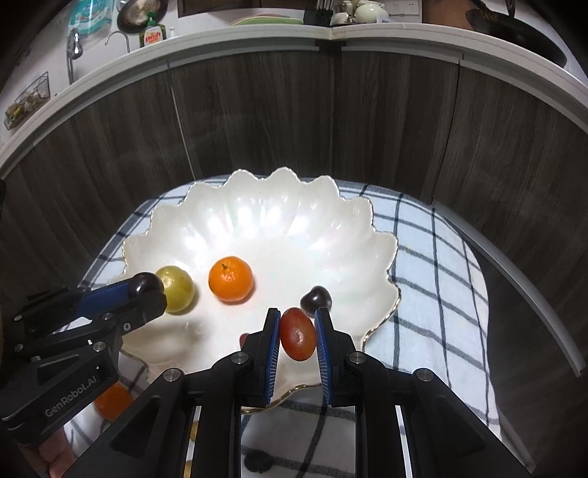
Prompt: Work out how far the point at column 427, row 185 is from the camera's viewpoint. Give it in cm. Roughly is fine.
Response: 43 centimeters

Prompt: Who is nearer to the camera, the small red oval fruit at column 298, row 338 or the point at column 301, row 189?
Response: the small red oval fruit at column 298, row 338

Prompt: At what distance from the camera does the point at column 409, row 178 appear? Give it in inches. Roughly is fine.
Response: 19 inches

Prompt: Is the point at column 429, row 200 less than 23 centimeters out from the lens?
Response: nope

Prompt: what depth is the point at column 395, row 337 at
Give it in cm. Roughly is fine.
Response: 19 centimeters

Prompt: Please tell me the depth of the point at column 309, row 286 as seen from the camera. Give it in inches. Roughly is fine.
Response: 9 inches

